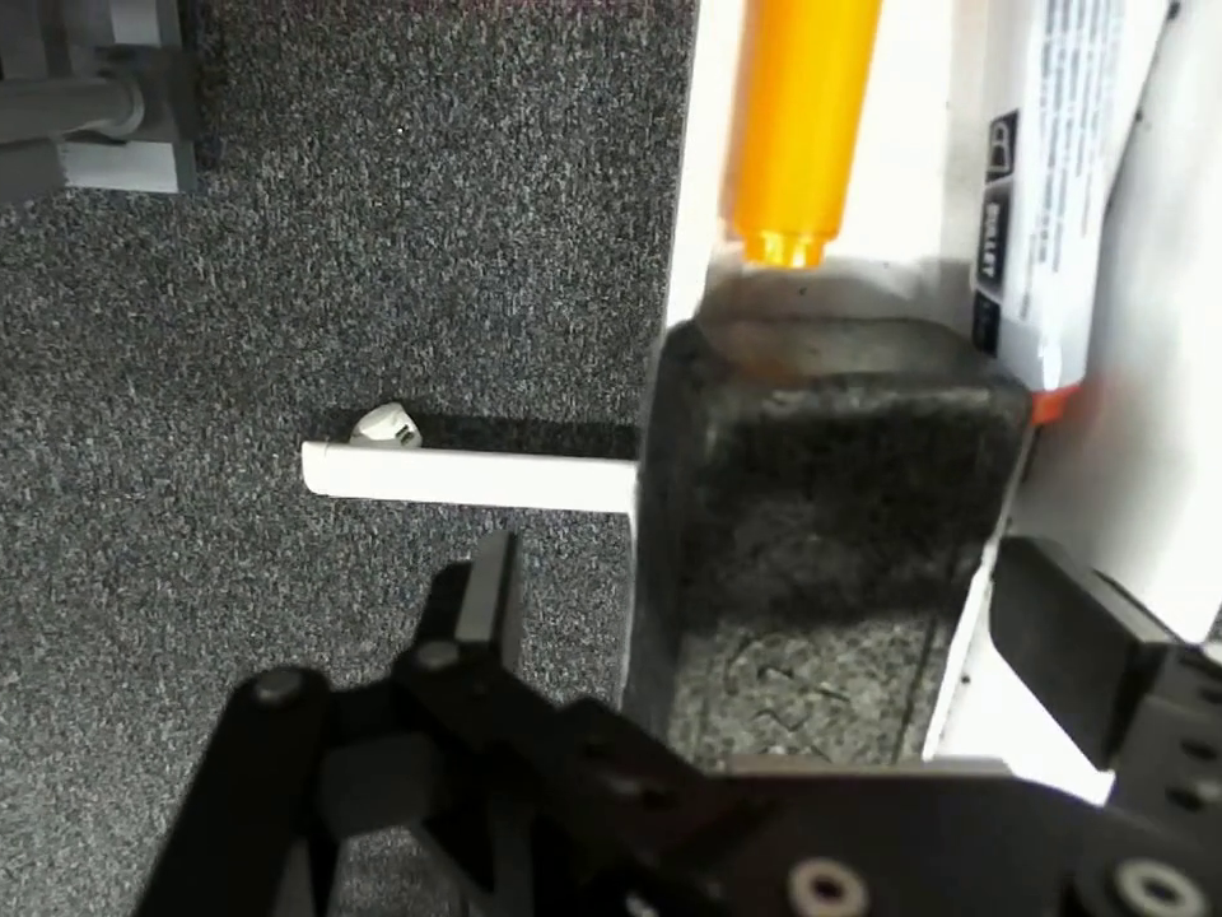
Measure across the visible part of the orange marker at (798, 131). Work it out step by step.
Real size ≈ 1.9 cm
Opposite edges: (729, 122), (857, 139)
Size in pixels = sqrt((857 - 729)^2 + (139 - 122)^2) = 129 px
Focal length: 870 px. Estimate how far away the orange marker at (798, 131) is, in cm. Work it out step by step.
Depth = focal length * real size / size in pixels = 870 * 1.9 / 129 = 12.8 cm
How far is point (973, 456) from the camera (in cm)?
12.8
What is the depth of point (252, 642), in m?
1.15
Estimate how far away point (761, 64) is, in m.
0.12
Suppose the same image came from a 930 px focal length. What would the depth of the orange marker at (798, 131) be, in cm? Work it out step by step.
Depth = focal length * real size / size in pixels = 930 * 1.9 / 129 = 13.7 cm
